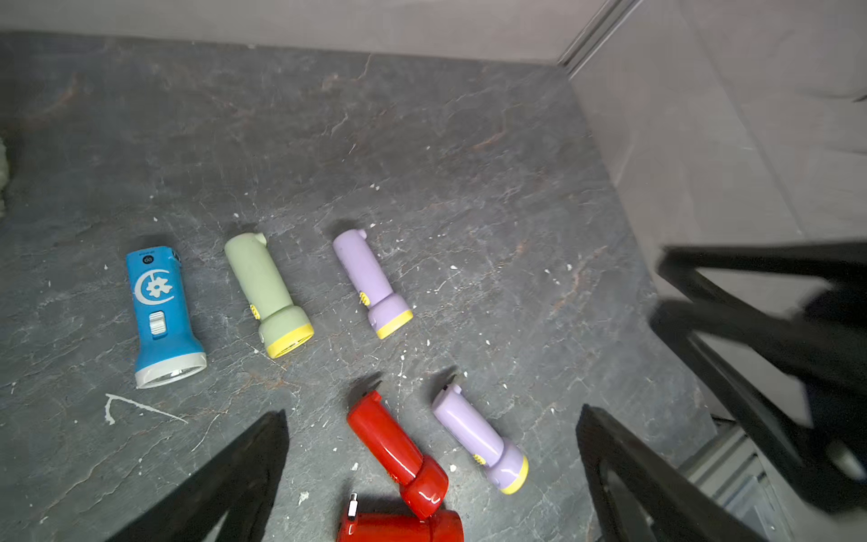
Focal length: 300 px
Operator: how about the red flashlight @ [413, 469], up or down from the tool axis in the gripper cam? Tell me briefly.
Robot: Down, as the camera sees it.
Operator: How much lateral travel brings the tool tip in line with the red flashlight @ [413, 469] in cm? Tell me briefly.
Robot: 1.9 centimetres to the left, approximately.
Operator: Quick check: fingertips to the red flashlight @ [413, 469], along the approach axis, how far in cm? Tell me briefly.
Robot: Around 11.9 centimetres to go.
